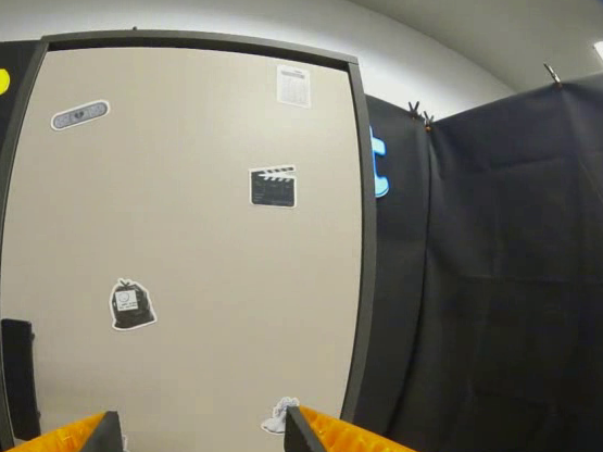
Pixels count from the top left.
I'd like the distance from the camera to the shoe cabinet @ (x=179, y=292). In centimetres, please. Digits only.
29.0

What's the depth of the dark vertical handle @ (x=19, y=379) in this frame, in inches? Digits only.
8.5

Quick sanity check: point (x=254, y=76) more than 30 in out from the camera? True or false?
False.

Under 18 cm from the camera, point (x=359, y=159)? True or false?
False.

